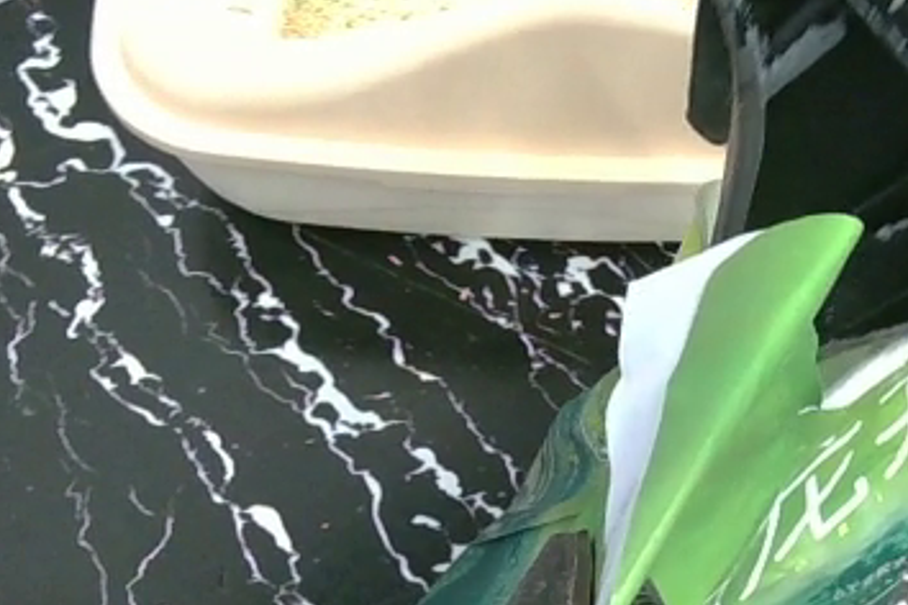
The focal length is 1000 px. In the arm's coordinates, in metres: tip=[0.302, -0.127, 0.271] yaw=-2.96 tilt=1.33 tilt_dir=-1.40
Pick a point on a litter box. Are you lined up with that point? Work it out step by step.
Litter box: at (432, 60)
Going straight down, the gripper lands at: (591, 559)
Error right in the image ≈ -0.055 m
Error up in the image ≈ 0.235 m
Image right, in the arm's axes = (cos(yaw), sin(yaw)) = (cos(-2.96), sin(-2.96)) = (-0.984, -0.181)
Image up, in the arm's axes = (-sin(yaw), cos(yaw)) = (0.181, -0.984)
Move = error right × image right + error up × image up = -0.055 × (-0.984, -0.181) + 0.235 × (0.181, -0.984) = (0.097, -0.221) m
New position = tip + move = (0.302, -0.127) + (0.097, -0.221) = (0.399, -0.348) m
Distance to move = √(0.097² + (-0.221)²) = 0.241 m
Lined up (within 0.02 m)? 0.241 ≥ 0.02, so no
